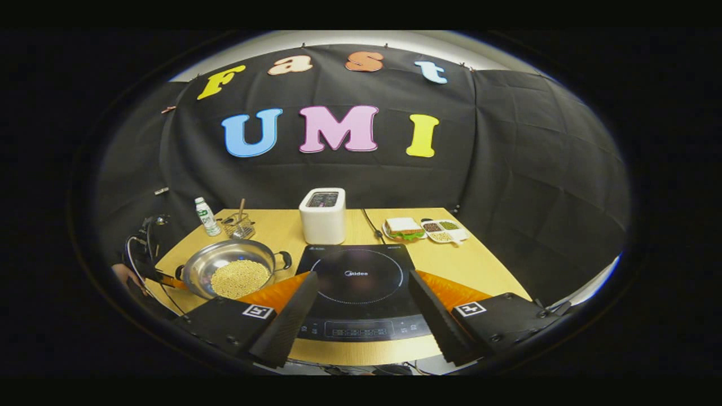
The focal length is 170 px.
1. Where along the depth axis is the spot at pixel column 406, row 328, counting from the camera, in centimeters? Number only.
21.9
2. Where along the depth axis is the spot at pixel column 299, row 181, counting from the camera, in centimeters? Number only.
77.9
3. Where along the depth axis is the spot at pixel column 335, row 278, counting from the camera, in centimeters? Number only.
33.8
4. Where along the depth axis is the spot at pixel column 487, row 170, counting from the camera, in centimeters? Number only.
70.3
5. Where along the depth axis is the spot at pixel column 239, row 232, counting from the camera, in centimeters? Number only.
49.6
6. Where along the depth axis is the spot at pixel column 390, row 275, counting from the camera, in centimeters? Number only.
35.4
